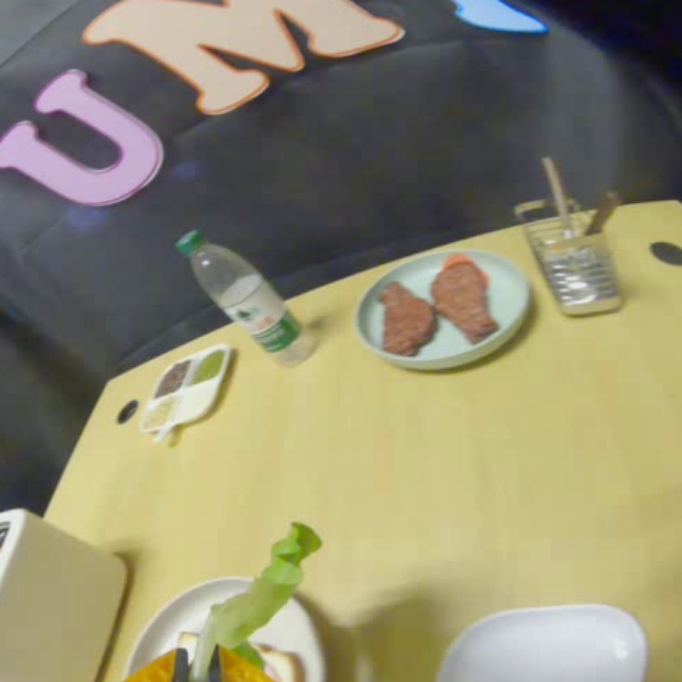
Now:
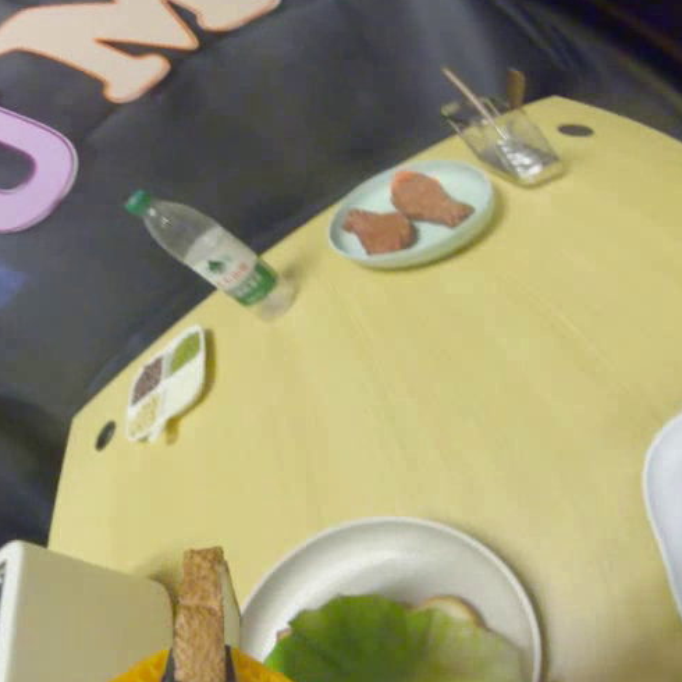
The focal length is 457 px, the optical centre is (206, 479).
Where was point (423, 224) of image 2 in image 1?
[446, 324]
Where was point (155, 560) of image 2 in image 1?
[127, 540]
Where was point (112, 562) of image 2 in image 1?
[92, 534]
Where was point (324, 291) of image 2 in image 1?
[334, 361]
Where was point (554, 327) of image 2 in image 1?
[483, 475]
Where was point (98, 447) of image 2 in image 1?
[118, 420]
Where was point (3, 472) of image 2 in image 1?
[35, 411]
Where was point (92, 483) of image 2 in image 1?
[103, 453]
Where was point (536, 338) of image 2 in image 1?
[462, 479]
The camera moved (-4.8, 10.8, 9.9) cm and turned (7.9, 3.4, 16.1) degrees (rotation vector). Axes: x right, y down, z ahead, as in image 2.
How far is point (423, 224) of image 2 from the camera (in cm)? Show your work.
Same point in image 1: (446, 324)
Lens distortion: too large to triangulate
Depth by eye ≈ 37.5 cm
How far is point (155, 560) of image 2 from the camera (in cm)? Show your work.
Same point in image 1: (127, 540)
Lens distortion: too large to triangulate
Depth by eye ≈ 47.4 cm
